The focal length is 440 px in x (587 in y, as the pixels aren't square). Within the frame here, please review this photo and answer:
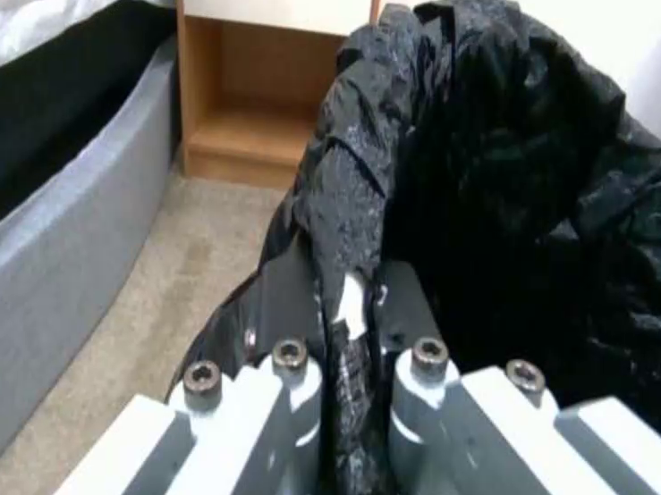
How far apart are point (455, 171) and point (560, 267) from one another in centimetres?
7.6

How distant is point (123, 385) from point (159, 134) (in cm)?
41.9

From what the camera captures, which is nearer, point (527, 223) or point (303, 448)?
point (303, 448)

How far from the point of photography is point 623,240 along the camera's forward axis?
217 mm

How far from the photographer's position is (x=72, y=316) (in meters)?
0.578

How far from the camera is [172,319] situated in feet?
2.236

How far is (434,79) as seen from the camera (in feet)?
0.541

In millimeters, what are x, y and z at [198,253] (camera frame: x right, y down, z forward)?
(-251, 8, 806)

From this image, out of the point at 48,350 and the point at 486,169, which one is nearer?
the point at 486,169

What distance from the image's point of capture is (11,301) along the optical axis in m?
0.470

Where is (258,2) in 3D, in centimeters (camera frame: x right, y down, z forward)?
(-14.0, -35.8, 84.0)

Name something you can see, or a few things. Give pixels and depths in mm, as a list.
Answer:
- bin (523, 201): 209 mm

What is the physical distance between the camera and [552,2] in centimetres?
112.8

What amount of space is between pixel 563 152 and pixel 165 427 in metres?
0.189

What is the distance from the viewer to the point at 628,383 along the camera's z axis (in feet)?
0.756

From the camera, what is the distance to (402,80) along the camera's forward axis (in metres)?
0.145

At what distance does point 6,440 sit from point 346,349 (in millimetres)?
580

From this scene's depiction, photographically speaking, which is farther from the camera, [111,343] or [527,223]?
[111,343]
